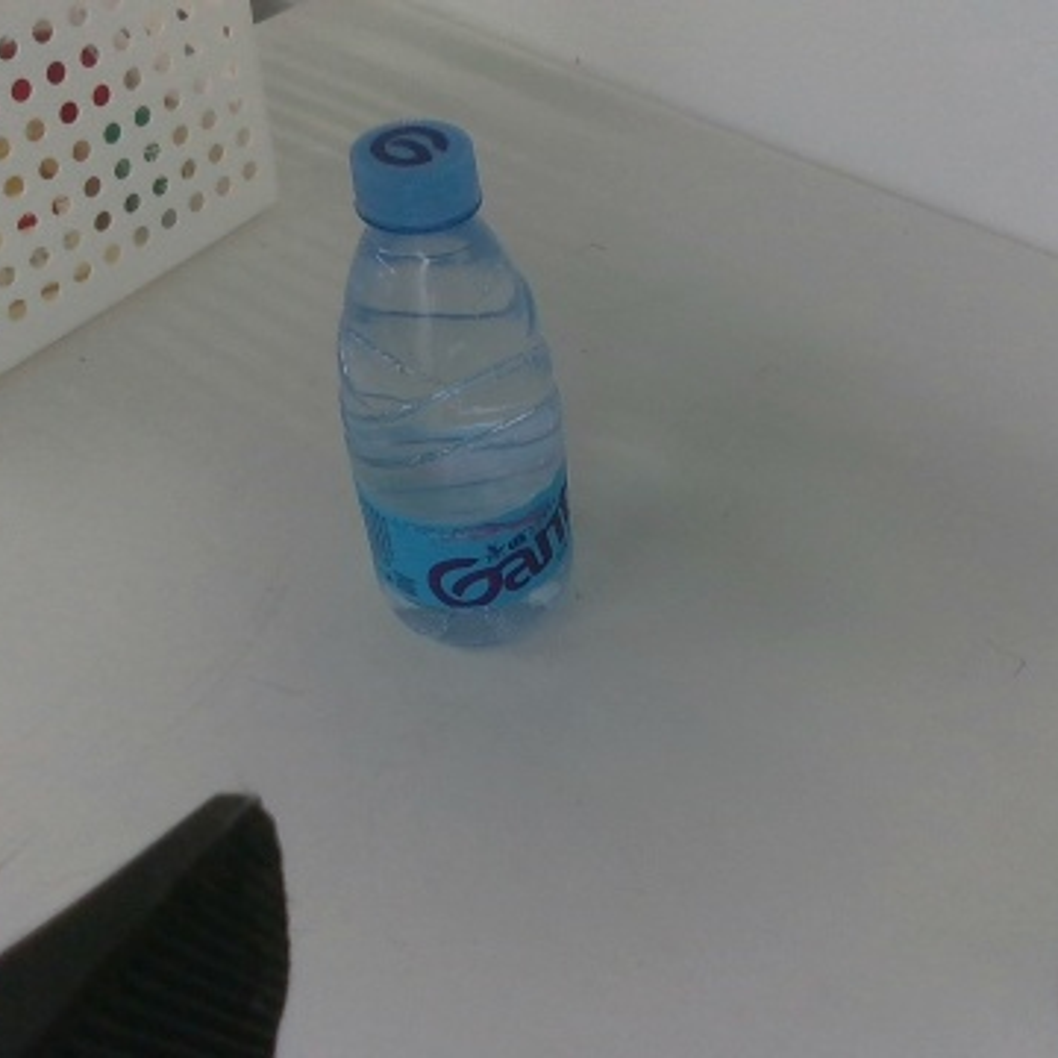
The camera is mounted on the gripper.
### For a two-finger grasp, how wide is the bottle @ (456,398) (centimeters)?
about 6.0 cm

